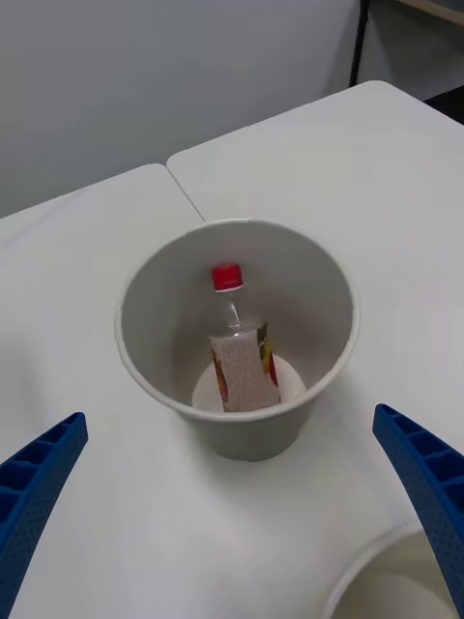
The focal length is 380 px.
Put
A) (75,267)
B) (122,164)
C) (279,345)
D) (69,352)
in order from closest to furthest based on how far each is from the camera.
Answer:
(279,345) < (69,352) < (75,267) < (122,164)

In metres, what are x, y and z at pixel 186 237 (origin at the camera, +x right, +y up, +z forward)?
(-0.042, 0.074, 0.378)

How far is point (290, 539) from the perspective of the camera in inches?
16.38

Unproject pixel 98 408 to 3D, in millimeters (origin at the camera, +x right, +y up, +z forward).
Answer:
(-179, -132, 522)

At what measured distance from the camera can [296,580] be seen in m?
0.394

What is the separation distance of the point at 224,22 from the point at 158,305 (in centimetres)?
126.9

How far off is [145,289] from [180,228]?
1.238ft

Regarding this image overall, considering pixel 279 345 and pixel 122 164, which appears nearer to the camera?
pixel 279 345

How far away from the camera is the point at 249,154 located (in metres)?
0.832

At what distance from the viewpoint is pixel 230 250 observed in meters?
0.406

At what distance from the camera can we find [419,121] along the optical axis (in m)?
0.833

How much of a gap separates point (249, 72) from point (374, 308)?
1219 millimetres

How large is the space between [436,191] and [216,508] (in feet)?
2.152

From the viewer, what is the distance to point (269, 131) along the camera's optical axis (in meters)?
0.879

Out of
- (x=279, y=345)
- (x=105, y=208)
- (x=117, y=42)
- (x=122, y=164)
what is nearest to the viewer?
(x=279, y=345)

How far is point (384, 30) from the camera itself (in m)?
1.570

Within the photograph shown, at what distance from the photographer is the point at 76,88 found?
1.154m

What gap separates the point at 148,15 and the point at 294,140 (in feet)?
2.249

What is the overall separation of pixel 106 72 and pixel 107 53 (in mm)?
50

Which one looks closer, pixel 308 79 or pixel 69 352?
pixel 69 352

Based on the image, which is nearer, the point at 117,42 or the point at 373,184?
the point at 373,184

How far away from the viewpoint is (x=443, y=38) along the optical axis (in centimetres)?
176.3

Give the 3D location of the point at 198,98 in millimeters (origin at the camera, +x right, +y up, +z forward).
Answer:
(-107, 778, 1369)
